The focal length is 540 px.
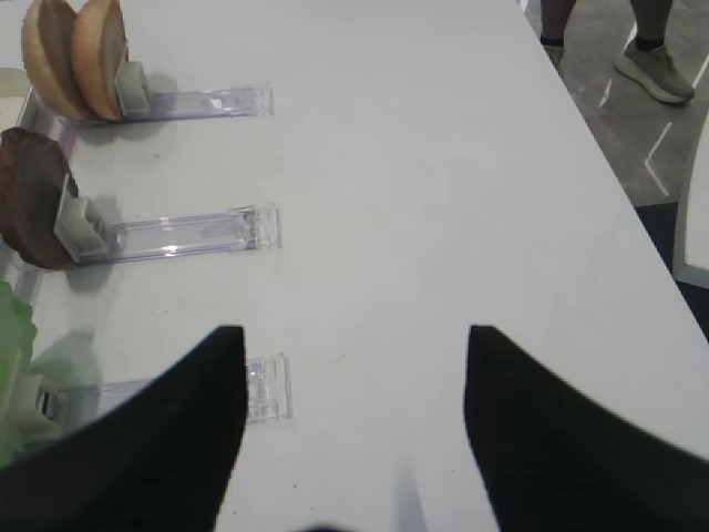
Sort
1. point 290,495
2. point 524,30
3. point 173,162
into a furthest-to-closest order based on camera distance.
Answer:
point 524,30
point 173,162
point 290,495

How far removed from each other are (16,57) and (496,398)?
0.58 m

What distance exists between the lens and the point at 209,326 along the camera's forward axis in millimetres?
353

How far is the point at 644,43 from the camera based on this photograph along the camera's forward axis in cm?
183.8

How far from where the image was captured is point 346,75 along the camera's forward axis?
51.6 centimetres

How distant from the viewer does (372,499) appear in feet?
0.96

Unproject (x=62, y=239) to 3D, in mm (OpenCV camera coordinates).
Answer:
(-190, -6, 351)

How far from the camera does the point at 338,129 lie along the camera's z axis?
47.0 centimetres

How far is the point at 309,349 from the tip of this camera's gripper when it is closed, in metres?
0.23

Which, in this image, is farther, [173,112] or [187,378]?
[173,112]

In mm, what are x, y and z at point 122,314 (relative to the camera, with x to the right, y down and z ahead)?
(-155, 43, 358)

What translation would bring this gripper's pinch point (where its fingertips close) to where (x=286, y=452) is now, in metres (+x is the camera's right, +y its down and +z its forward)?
(-0.040, 0.090, 0.183)

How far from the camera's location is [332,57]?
21.05 inches

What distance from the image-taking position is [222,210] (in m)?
0.41

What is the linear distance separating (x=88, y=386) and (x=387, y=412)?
7.10 inches

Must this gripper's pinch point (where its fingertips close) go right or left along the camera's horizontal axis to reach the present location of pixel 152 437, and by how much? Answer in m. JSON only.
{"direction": "left", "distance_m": 0.028}

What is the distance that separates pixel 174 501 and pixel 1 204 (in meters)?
0.29

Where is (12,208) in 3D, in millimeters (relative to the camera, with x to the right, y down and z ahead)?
(-193, -23, 306)

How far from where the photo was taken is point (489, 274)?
381mm

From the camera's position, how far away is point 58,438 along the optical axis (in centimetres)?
30.9

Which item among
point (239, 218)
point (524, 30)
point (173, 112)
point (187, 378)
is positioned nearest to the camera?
point (187, 378)

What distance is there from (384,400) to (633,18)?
2321mm

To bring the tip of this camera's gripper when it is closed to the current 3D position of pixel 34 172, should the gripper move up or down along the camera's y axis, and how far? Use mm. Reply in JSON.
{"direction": "up", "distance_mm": 71}

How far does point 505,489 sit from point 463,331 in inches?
10.28

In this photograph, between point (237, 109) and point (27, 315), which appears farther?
point (237, 109)

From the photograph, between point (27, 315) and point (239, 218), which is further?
point (239, 218)

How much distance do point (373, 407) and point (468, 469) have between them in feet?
0.20
